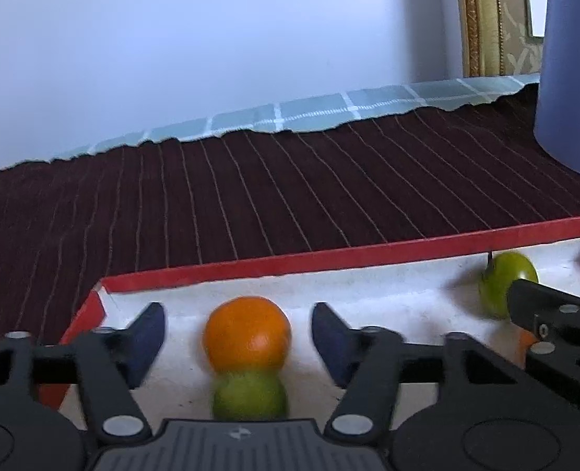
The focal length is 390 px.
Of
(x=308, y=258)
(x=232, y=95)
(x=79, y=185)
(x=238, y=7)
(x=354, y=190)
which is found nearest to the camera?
(x=308, y=258)

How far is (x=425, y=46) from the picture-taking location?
652 mm

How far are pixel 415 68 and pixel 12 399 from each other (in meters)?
0.778

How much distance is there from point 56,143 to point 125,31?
1.112 ft

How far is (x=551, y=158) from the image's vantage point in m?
0.310

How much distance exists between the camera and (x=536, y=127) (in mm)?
334

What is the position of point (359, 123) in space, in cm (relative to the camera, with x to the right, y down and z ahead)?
(7.5, -11.5, 39.2)

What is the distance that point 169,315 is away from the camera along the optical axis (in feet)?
0.726

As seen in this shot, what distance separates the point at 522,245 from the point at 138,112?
2.530ft

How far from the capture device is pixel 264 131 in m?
0.436

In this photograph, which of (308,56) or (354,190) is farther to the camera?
(308,56)

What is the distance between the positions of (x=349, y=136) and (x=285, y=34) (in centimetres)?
38.9

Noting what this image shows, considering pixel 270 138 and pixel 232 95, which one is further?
pixel 232 95

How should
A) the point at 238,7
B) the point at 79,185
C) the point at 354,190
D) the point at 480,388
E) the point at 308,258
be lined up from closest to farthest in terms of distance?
the point at 480,388, the point at 308,258, the point at 354,190, the point at 79,185, the point at 238,7

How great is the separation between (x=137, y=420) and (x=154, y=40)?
76.5cm

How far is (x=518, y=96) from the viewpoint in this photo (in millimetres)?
402

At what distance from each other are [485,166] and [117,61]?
706 millimetres

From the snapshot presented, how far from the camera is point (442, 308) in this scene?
20.3cm

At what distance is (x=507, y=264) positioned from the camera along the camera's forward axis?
0.179 meters

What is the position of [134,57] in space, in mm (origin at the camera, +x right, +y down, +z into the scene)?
(-303, -359, 681)

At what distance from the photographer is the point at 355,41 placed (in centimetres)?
65.8

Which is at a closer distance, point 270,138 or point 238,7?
point 270,138

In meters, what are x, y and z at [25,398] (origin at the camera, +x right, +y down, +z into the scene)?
(-0.049, 0.033, 0.058)
